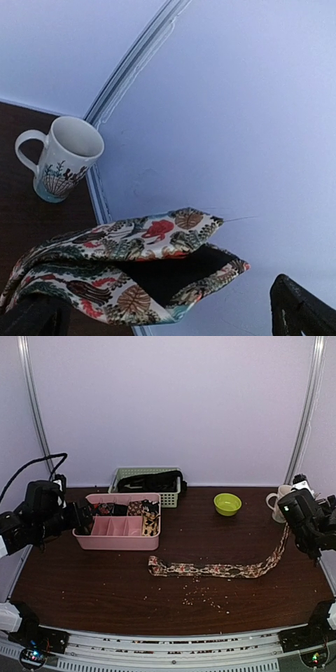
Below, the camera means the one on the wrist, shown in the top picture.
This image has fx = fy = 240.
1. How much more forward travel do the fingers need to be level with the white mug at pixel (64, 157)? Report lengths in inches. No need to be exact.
roughly 9 in
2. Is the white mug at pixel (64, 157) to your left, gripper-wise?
yes
